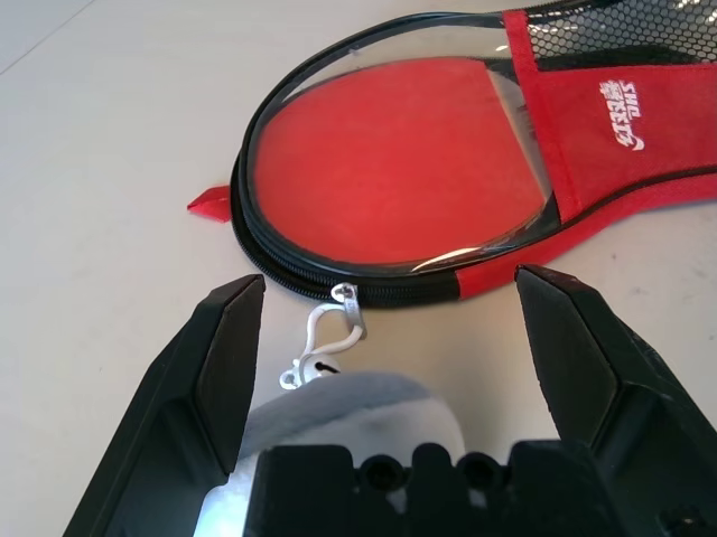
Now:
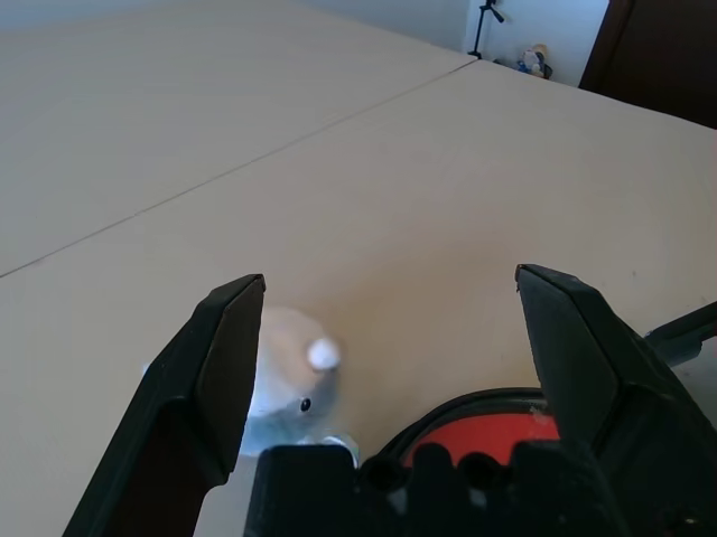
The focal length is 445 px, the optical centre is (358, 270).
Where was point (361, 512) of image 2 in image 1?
on the gripper
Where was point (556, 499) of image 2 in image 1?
on the gripper
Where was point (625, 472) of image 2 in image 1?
on the gripper
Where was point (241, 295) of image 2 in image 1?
on the gripper
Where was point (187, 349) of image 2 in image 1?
on the gripper
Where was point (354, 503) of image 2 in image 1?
on the gripper
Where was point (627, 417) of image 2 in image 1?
on the gripper
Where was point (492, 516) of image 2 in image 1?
on the gripper
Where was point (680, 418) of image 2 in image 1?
on the gripper
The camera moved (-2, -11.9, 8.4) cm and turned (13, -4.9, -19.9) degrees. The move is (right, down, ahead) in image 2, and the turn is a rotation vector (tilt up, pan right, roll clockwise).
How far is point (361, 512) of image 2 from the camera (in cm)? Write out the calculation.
Match in image 1: it moves with the camera, so can't triangulate
Depth by eye ≈ 5.6 cm
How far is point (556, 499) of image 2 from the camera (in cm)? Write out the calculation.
Match in image 1: it moves with the camera, so can't triangulate
Depth by eye ≈ 5.7 cm
